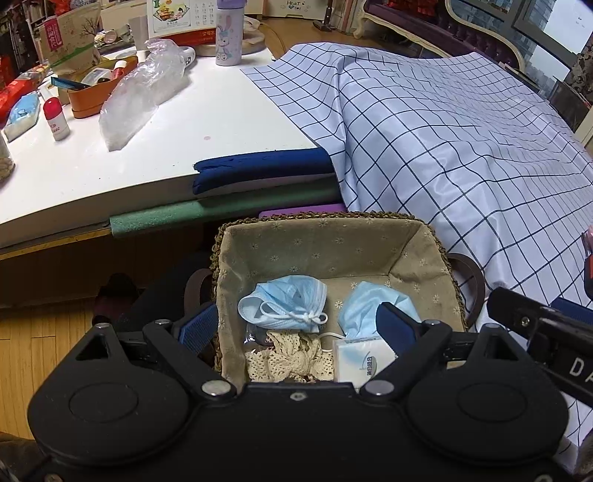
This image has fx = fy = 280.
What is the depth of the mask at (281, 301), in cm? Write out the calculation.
Real span ≈ 8.0 cm
Edge pixels: (240, 298), (324, 305)
Apparent span = √((324 - 240)² + (305 - 298)²) = 84 px
Depth = focal length · real span / apparent span = 280 · 8.0 / 84 = 26.7 cm
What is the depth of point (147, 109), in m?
0.386
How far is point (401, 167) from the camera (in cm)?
31.8
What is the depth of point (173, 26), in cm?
45.2
